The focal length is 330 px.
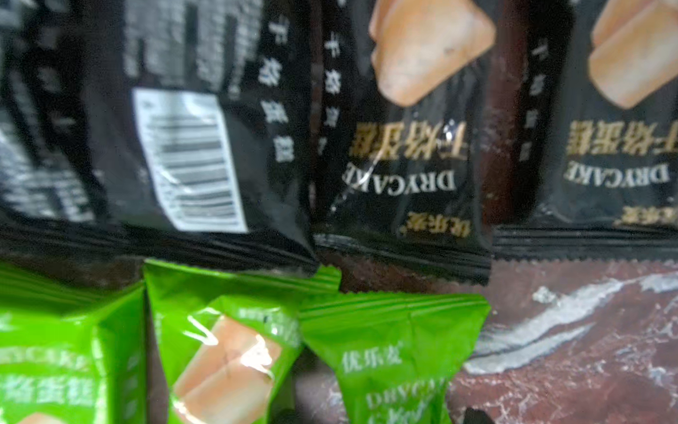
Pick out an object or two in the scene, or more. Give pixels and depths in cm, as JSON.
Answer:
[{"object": "green cookie", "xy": [391, 356], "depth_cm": 8.0}]

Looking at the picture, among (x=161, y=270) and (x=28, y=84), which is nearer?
(x=28, y=84)

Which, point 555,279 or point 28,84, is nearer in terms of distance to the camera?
point 28,84

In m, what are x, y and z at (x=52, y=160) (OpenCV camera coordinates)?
(-0.060, -0.010, 0.079)

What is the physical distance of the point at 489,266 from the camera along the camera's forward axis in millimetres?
80

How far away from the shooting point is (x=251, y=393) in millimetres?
90

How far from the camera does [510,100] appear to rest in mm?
92

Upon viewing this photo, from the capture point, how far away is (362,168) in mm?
74

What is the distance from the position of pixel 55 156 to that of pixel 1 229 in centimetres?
2.4

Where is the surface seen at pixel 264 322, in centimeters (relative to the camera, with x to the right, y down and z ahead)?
(-1.9, 2.7, 8.8)

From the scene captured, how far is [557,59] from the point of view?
76 millimetres

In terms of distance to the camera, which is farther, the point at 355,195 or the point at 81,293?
the point at 81,293

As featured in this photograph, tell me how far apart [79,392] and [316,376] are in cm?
6.4

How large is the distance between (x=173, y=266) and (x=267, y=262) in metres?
0.034

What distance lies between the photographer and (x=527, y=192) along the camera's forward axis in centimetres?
8.4

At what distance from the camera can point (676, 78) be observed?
2.87 inches

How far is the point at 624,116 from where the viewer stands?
0.248 ft

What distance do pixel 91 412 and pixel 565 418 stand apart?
0.157 metres
